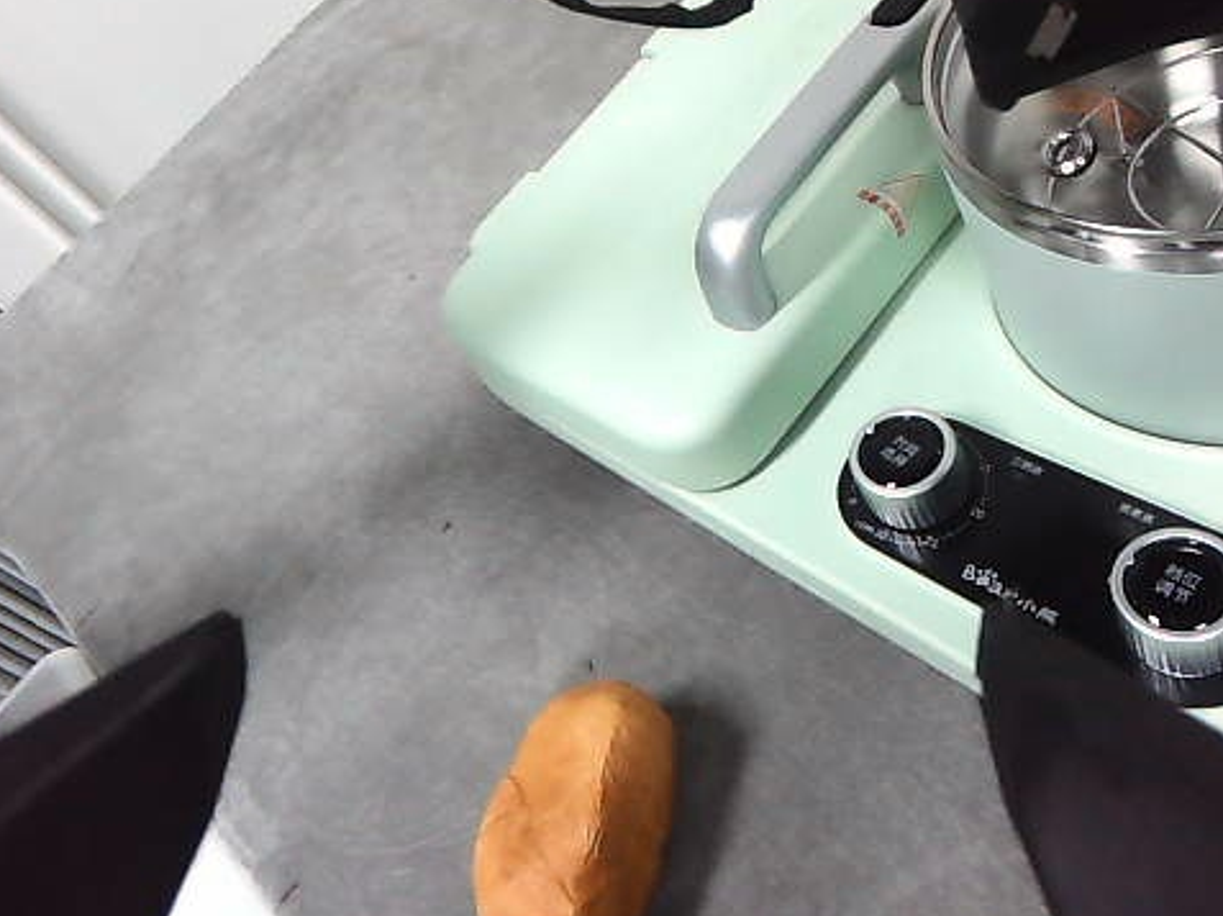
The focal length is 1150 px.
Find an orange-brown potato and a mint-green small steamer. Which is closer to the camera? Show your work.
Orange-brown potato: at (578, 830), depth ≈ 35.8 cm
Mint-green small steamer: at (1206, 322), depth ≈ 28.9 cm
Depths: 28.9 < 35.8
Answer: mint-green small steamer
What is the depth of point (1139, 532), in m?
0.32
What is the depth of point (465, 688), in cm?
46.7
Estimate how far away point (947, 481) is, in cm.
34.3
